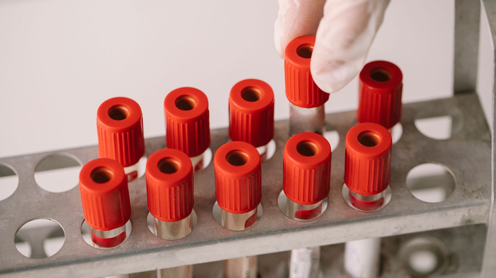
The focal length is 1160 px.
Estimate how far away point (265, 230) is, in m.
0.359
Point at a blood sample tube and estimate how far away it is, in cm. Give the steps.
Pixel: (305, 191)
Edge pixels: (303, 276), (307, 132)
Size in the image = √((307 - 303)² + (276 - 132)²) = 144 px
Actual size ≈ 4.4 cm
Distance from the camera = focal length × actual size / size in the image = 1160 × 4.4 / 144 = 35.4 cm
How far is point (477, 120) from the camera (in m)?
0.396
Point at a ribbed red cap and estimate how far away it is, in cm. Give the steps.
Pixel: (105, 194)
Edge pixels: (98, 158), (110, 229)
Size in the image = √((110 - 98)² + (229 - 158)²) = 72 px
Actual size ≈ 2.2 cm
Distance from the camera = focal length × actual size / size in the image = 1160 × 2.2 / 72 = 35.4 cm
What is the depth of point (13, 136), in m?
0.507
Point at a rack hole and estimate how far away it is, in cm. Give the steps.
Pixel: (430, 182)
Edge pixels: (406, 179), (454, 185)
Size in the image = √((454 - 406)² + (185 - 179)²) = 48 px
Actual size ≈ 1.9 cm
Distance from the camera = focal length × actual size / size in the image = 1160 × 1.9 / 48 = 45.9 cm
